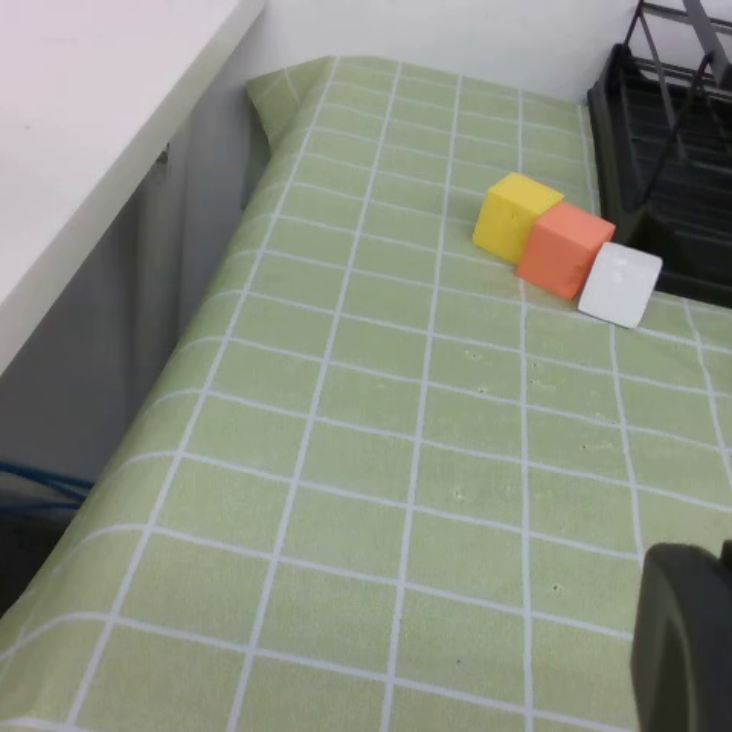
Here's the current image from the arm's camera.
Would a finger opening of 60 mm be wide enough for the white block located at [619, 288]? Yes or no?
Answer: Yes.
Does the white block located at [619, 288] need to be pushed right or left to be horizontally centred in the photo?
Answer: Left.
